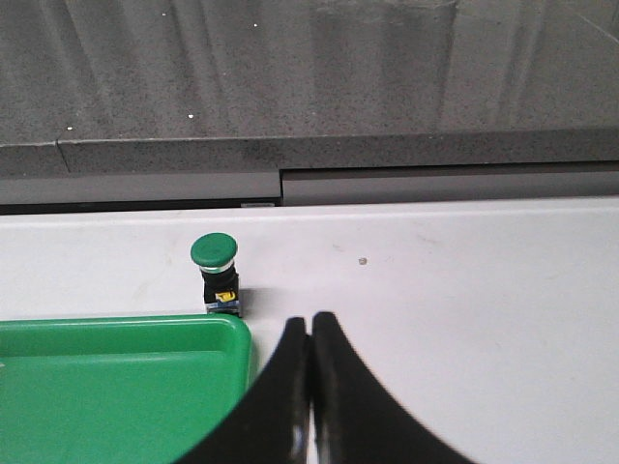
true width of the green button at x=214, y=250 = 0.04 metres.
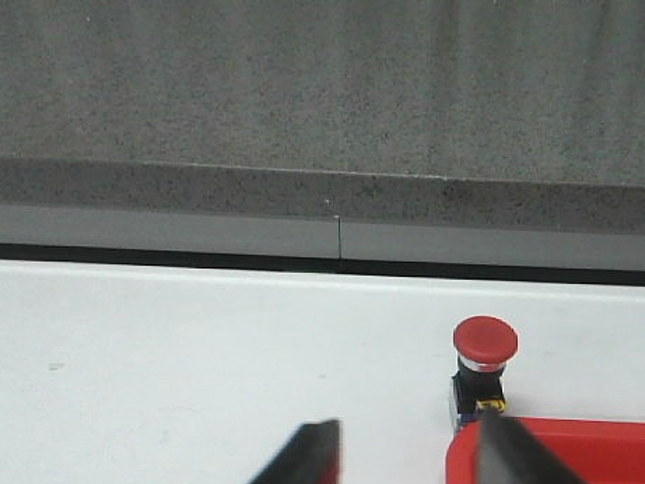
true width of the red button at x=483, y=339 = 0.04 metres.
